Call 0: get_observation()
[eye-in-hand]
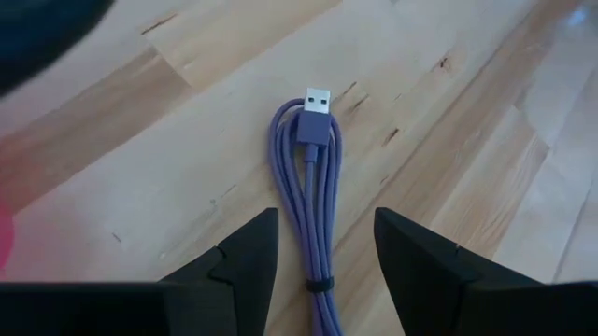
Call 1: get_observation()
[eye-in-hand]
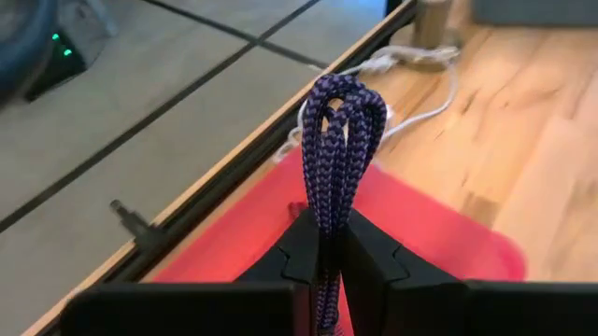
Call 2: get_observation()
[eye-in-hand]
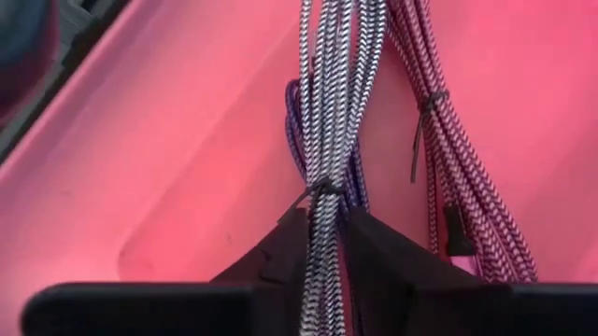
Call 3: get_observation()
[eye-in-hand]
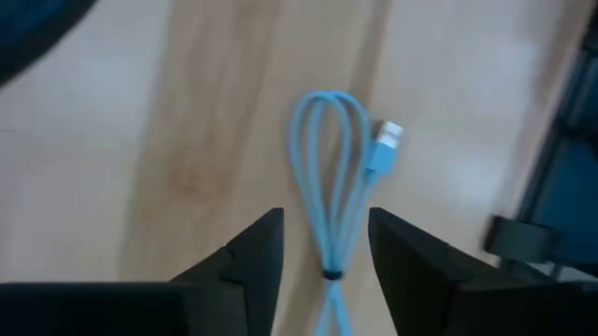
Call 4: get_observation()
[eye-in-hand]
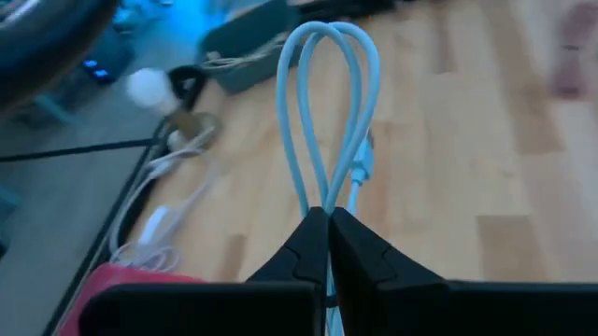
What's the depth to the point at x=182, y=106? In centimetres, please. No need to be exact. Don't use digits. fifty-two centimetres
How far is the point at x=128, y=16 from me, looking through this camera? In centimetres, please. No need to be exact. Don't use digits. three hundred sixty-seven centimetres
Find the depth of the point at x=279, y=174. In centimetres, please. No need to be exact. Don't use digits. forty-five centimetres
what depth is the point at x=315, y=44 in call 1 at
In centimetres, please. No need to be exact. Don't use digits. two hundred five centimetres
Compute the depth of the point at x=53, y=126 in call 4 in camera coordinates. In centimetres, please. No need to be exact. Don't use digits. three hundred twelve centimetres
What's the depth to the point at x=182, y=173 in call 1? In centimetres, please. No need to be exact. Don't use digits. one hundred fifty-seven centimetres
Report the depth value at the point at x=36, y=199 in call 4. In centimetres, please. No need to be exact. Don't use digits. two hundred forty-three centimetres
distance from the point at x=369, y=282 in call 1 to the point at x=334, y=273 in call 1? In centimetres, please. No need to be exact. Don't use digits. three centimetres
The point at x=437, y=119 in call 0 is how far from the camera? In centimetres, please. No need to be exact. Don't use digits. nineteen centimetres
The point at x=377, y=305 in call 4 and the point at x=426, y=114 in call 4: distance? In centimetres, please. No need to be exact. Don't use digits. forty centimetres
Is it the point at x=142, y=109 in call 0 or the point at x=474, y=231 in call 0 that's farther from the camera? the point at x=474, y=231 in call 0
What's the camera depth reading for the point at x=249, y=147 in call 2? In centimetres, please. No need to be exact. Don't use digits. thirteen centimetres
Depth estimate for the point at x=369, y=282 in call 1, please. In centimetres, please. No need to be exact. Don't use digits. seven centimetres
